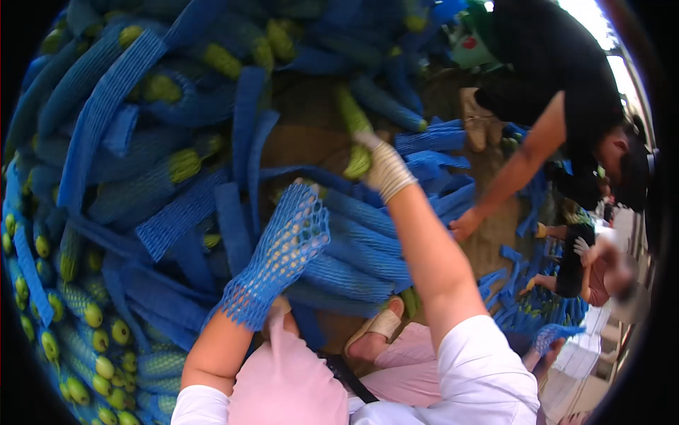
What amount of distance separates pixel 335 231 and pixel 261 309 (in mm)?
225

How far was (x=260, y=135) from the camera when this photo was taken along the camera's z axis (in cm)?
35.7

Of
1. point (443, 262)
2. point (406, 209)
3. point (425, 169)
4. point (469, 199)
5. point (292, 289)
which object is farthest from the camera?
point (469, 199)

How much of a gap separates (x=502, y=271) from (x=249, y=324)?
3.436 ft

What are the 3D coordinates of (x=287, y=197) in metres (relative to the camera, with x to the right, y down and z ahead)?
(-0.061, -0.011, 0.306)

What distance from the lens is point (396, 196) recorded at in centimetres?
33.7

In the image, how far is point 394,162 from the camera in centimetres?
33.8

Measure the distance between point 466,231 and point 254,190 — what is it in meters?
0.597

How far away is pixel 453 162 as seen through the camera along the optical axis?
0.562m

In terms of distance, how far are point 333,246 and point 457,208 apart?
0.423 m

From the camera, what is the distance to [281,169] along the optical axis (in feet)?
1.454

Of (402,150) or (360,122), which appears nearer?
(360,122)

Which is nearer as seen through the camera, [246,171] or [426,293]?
[426,293]

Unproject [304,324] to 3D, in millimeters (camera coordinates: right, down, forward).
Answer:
(-66, 300, 490)

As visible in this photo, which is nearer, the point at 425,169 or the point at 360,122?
the point at 360,122

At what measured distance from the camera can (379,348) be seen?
47.9 centimetres

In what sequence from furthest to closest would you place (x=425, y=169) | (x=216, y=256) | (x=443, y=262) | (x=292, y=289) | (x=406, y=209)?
1. (x=425, y=169)
2. (x=292, y=289)
3. (x=216, y=256)
4. (x=406, y=209)
5. (x=443, y=262)

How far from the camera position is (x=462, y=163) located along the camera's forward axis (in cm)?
57.5

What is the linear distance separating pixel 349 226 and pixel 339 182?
0.110m

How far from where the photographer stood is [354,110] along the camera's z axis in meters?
0.426

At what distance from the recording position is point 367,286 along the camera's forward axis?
1.360 ft

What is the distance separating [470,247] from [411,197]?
1.851ft

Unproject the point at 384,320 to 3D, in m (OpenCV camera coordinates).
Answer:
(0.153, 0.324, 0.539)
